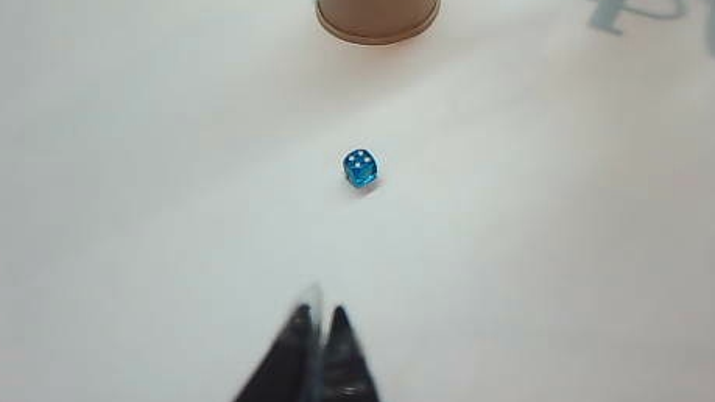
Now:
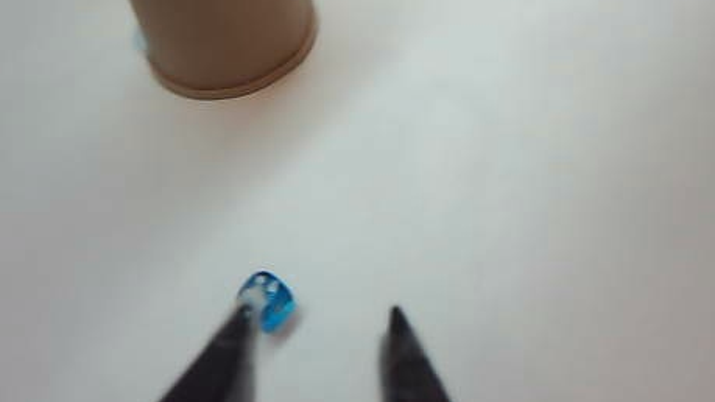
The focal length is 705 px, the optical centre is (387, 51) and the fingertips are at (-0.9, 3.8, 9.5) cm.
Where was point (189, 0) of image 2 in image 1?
out of view
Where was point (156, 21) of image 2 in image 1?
out of view
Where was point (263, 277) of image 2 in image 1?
[362, 153]
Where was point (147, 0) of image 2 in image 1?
out of view
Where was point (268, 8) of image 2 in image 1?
out of view
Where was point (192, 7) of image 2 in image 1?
out of view
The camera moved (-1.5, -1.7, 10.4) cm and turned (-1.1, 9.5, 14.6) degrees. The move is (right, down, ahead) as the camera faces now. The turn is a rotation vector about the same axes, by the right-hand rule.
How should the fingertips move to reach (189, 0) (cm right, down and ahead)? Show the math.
In image 1: out of view, so can't triangulate
Depth by eye ≈ 24.7 cm
Right of the camera = (x − centre x) × depth / focal length = (189 − 387) × 24.7 / 705 = -6.9 cm
Down from the camera = (y − centre y) × depth / focal length = (0 − 51) × 24.7 / 705 = -1.8 cm
Offset = (right, down, depth) − fingertips = (-6.9, -1.8, 24.7) − (-0.9, 3.8, 9.5) = (-6.0, -5.6, 15.2) cm
Between the fingers? no
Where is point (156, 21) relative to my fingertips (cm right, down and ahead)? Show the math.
In image 1: out of view, so can't triangulate
Depth by eye ≈ 25.9 cm
Right of the camera = (x − centre x) × depth / focal length = (156 − 387) × 25.9 / 705 = -8.5 cm
Down from the camera = (y − centre y) × depth / focal length = (21 − 51) × 25.9 / 705 = -1.1 cm
Offset = (right, down, depth) − fingertips = (-8.5, -1.1, 25.9) − (-0.9, 3.8, 9.5) = (-7.6, -4.9, 16.4) cm
Between the fingers? no
